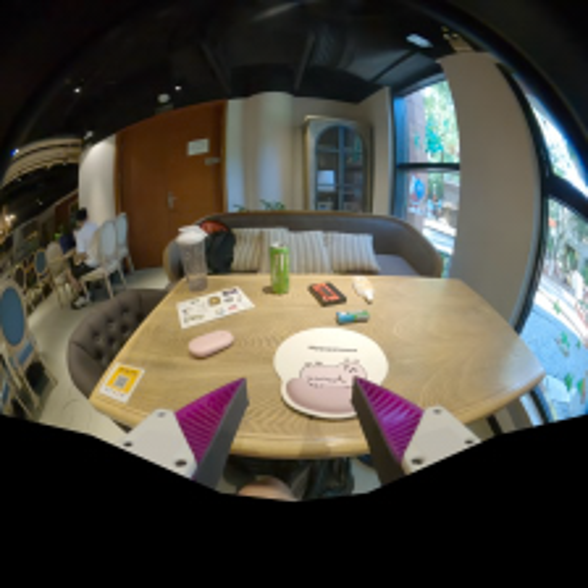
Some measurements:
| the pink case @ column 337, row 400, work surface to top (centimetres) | 1.6 |
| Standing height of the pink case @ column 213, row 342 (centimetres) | 1.8 |
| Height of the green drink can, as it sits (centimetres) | 14.6 |
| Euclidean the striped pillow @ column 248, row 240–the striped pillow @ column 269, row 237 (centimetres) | 17.2 |
